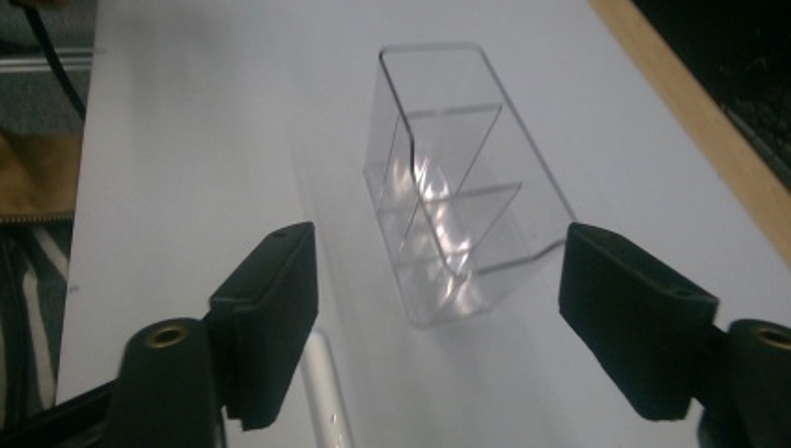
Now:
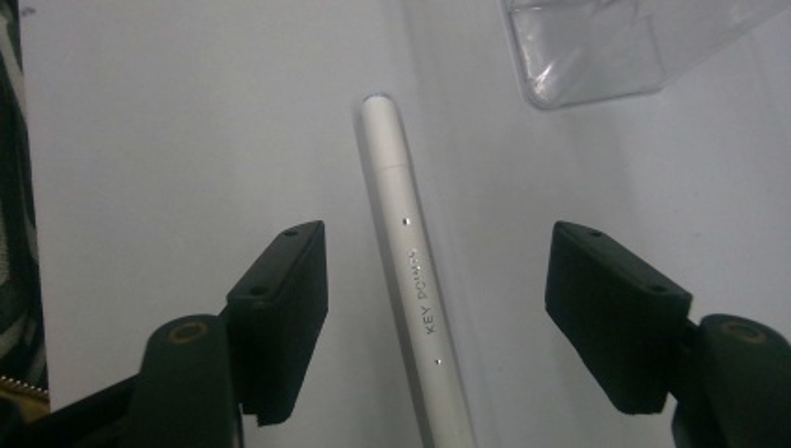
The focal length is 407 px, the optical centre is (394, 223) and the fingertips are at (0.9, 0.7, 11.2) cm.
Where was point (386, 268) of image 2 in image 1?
out of view
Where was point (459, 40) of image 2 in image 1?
[364, 286]
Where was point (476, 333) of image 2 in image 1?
out of view
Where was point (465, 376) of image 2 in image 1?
out of view
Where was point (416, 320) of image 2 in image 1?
out of view
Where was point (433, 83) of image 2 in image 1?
[349, 316]
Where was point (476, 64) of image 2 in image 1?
[375, 301]
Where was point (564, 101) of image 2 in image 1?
[433, 321]
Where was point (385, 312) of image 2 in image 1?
out of view
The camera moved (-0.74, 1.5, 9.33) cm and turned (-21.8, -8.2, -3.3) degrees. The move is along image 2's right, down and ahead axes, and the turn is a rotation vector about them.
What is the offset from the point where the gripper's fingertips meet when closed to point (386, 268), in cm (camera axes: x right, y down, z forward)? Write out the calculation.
Same point in image 1: out of view, so can't triangulate
Depth: about 15.0 cm
Right of the camera = (x - centre x) * depth / focal length = (386 - 394) * 15.0 / 407 = -0.3 cm
Down from the camera = (y - centre y) * depth / focal length = (268 - 223) * 15.0 / 407 = 1.7 cm
From the fingertips = (right, down, depth) - fingertips = (-0.3, 1.7, 15.0) - (0.9, 0.7, 11.2) = (-1.2, 1.0, 3.8) cm
If I closed now, would that point be between the fingertips? no
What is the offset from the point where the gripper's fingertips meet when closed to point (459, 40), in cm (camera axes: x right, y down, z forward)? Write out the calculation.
Same point in image 1: (364, 286)
Lens distortion: small
With the camera's turn undone = (364, 286) rotated by (21.8, 8.2, 3.3) degrees = (424, 129)
Disparity in y = 129 - 40 = 89 px
Pixels from centre = 129 - 223 = -94 px
Depth = (focal length * move down - pixels from centre * move ahead) / disparity = (407 * 1.5 - (-94) * 9.33) / 89 = (610.5 - (-877.02)) / 89 = 1487.52 / 89 = 16.7 cm
Right of the camera = (x - centre x) * depth / focal length = (459 - 394) * 16.7 / 407 = 2.7 cm
Down from the camera = (y - centre y) * depth / focal length = (40 - 223) * 16.7 / 407 = -7.5 cm
From the fingertips = (right, down, depth) - fingertips = (2.7, -7.5, 16.7) - (0.9, 0.7, 11.2) = (1.8, -8.2, 5.5) cm
If I closed now, would that point be between the fingertips? no
